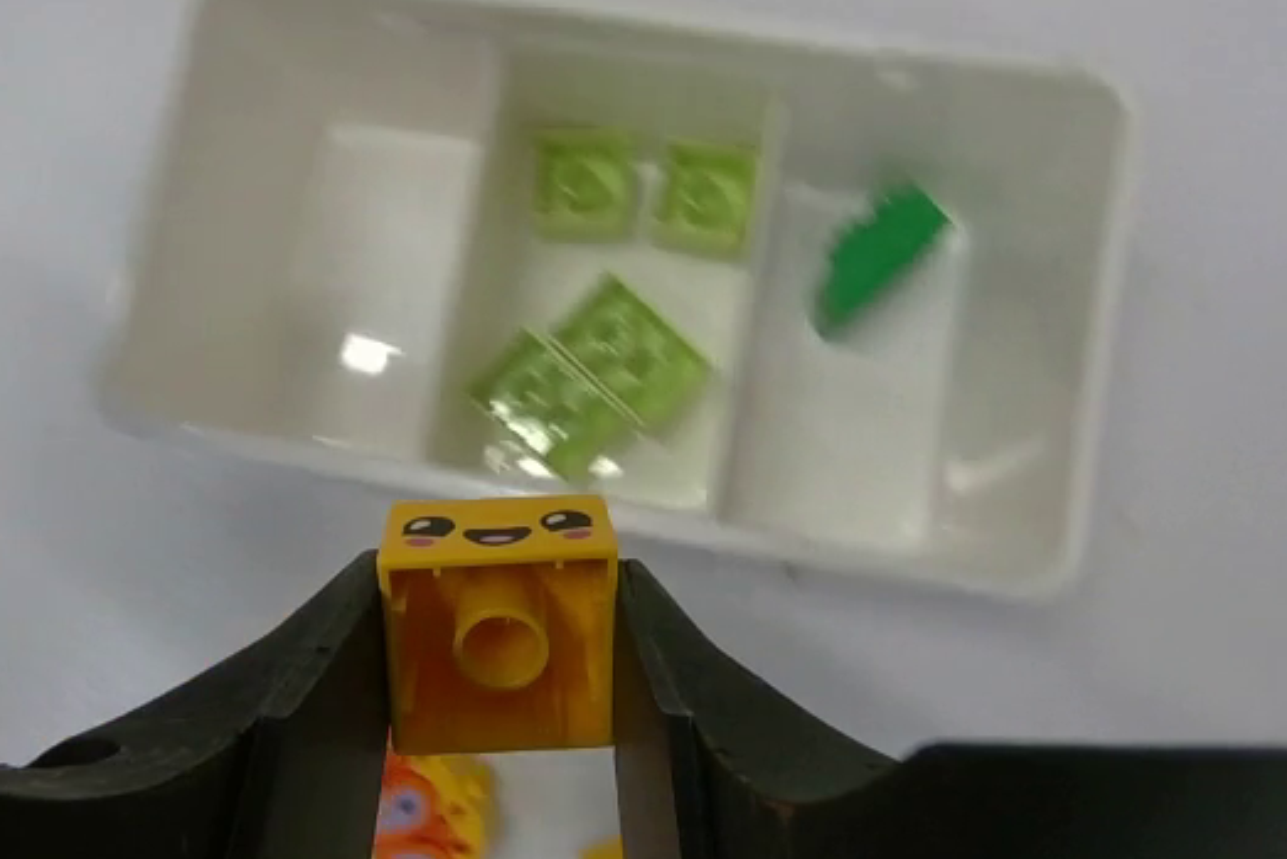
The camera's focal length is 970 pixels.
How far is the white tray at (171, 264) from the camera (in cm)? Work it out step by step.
Actual span ≈ 26.2 cm
Edge pixels: (146, 206), (1099, 343)
Span in the image = √((1099 - 146)² + (343 - 206)²) = 963 px
Depth = focal length · actual span / span in the image = 970 · 26.2 / 963 = 26.4 cm
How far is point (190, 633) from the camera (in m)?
0.35
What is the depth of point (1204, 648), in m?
0.32
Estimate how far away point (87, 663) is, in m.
0.36
